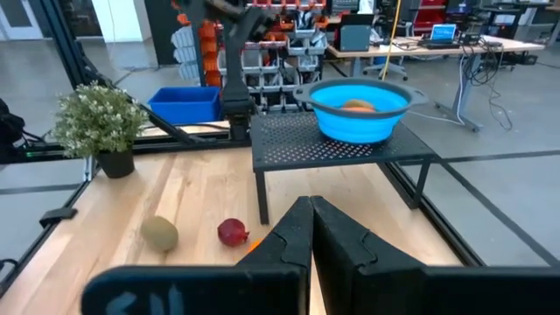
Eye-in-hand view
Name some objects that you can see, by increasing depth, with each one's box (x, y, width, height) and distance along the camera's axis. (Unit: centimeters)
- brown potato: [140, 216, 38, 36]; 47.4 cm
- red onion: [217, 219, 32, 28]; 48.1 cm
- blue colander: [293, 78, 137, 66]; 56.8 cm
- potted plant: [52, 82, 95, 96]; 57.0 cm
- gray storage bin: [293, 29, 23, 9]; 218.7 cm
- gray storage bin: [287, 39, 21, 17]; 223.9 cm
- gray storage bin: [308, 35, 19, 20]; 224.9 cm
- gray storage bin: [262, 57, 17, 17]; 228.5 cm
- blue plastic bin: [148, 87, 72, 38]; 229.9 cm
- gray storage bin: [298, 55, 20, 17]; 231.6 cm
- gray storage bin: [280, 63, 20, 29]; 238.5 cm
- gray storage bin: [262, 73, 21, 20]; 239.9 cm
- gray storage bin: [173, 47, 24, 16]; 261.8 cm

